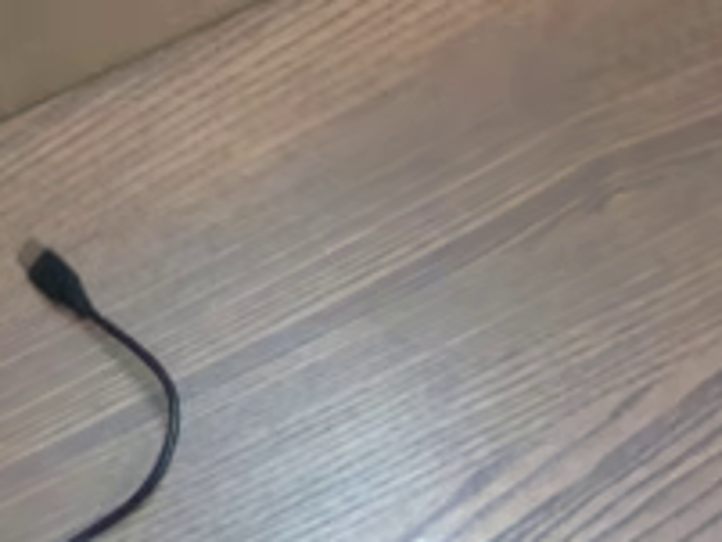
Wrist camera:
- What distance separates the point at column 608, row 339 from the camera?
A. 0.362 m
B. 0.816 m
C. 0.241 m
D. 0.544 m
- D
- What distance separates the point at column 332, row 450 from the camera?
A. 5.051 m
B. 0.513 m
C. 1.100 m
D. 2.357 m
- B
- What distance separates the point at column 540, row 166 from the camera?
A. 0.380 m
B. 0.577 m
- B
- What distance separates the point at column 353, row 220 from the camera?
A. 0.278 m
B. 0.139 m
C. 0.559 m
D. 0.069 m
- C
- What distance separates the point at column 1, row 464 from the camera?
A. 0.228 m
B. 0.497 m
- B
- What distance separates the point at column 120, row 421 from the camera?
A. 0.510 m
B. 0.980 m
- A
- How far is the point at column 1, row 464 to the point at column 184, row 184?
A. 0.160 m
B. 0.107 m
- A
